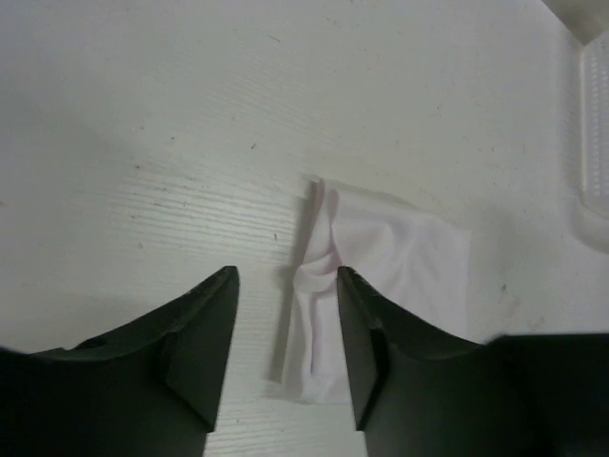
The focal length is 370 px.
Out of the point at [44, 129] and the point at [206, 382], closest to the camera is the point at [206, 382].
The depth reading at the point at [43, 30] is 20 centimetres.
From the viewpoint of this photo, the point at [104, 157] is 21 centimetres away.
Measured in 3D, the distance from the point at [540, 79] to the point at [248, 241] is 50 centimetres.
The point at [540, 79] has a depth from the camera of 51 centimetres.
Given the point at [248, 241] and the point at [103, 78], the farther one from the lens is the point at [248, 241].
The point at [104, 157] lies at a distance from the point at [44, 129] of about 3 centimetres.
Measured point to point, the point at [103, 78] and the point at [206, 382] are 19 centimetres apart.
